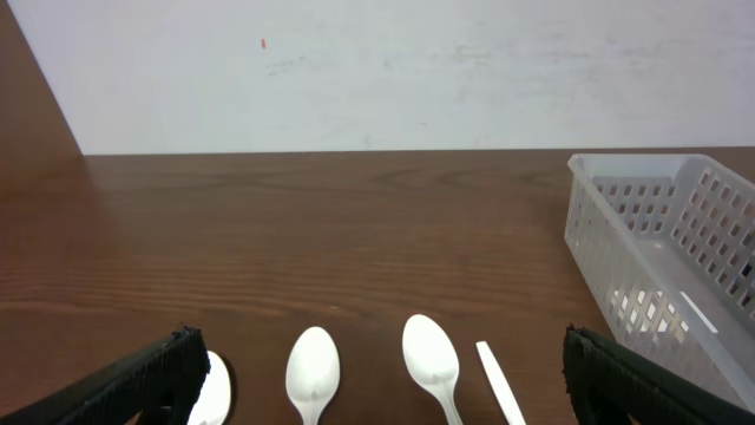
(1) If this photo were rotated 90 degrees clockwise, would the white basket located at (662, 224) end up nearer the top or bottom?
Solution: bottom
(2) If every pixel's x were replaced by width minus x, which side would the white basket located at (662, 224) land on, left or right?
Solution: left
